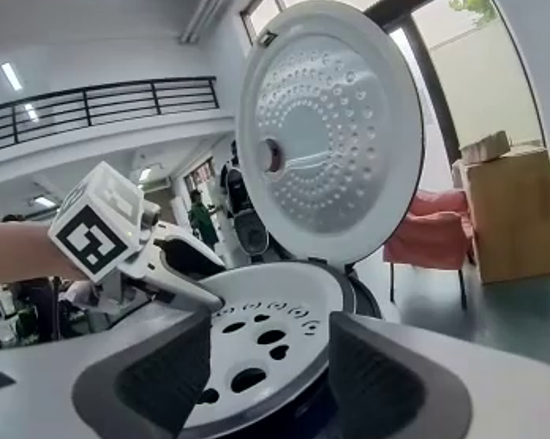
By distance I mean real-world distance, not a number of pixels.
How far are point (x=201, y=269) and point (x=255, y=59) from each other? Roughly is fine. Reply in plain English.
Around 1 foot, point to point.

For this image, determine the depth of point (x=468, y=305). Roughly is fine. Reply in plain English.
It's about 4 feet away.

Say whether point (x=476, y=286) sits closer to the lens than point (x=144, y=11) does. Return a boolean.
true

Can you tell me which is farther away, point (x=255, y=59) or point (x=201, y=269)? Reply in plain English.
Point (x=201, y=269) is the farther one.

Estimate the distance between the camera and point (x=168, y=52). Roughly is fine. Reply in plain English.
The depth is 14 feet.

